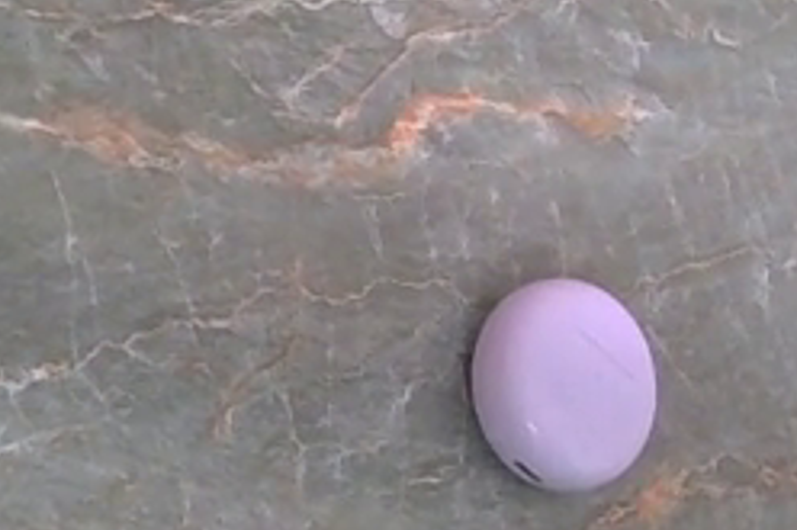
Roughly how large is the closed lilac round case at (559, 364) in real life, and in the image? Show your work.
Physical size ≈ 4.9 cm
Edge pixels: (548, 281), (578, 494)
Size in the image = sqrt((578 - 548)^2 + (494 - 281)^2) = 215 px
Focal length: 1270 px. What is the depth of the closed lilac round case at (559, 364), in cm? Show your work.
Distance from the camera = focal length * physical size / size in the image = 1270 * 4.9 / 215 = 28.9 cm
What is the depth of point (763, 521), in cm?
34.6
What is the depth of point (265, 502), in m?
0.26
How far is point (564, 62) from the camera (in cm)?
33.2
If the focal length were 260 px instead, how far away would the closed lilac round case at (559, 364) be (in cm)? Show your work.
Distance from the camera = focal length * physical size / size in the image = 260 * 4.9 / 215 = 5.9 cm
